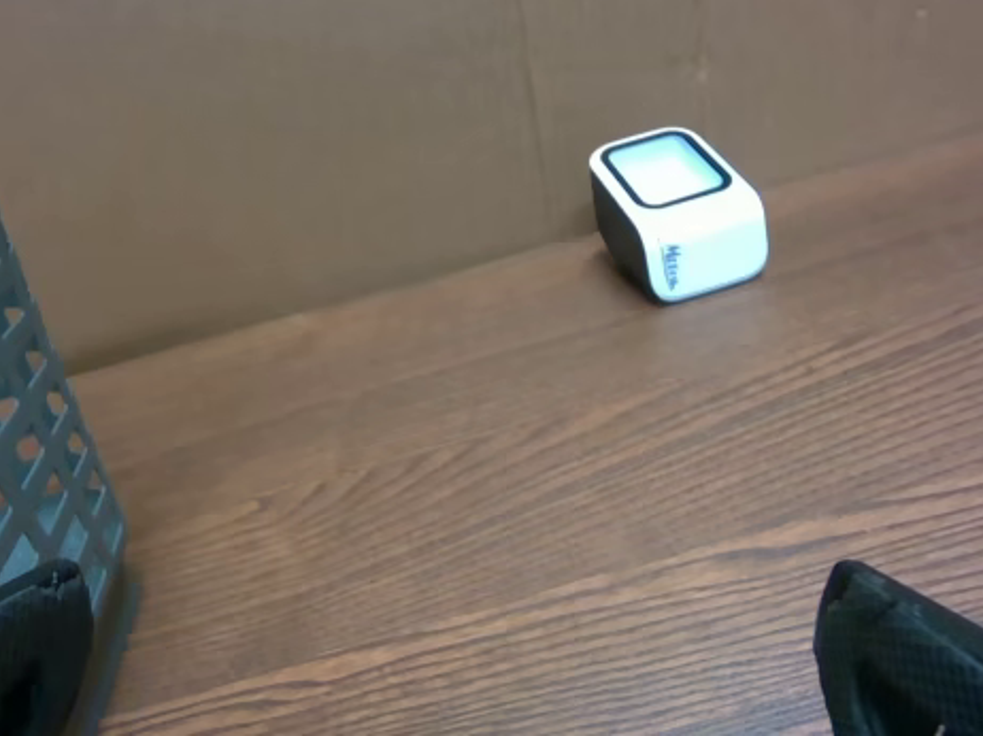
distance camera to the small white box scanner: 18.9in
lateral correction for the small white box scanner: Right
